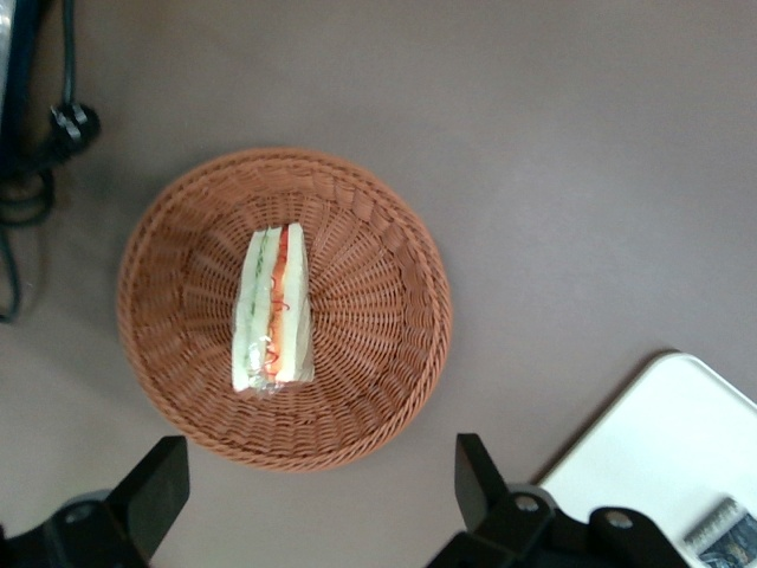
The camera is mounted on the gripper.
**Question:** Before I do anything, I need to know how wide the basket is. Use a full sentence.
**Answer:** The width across the basket works out to 29.1 cm.

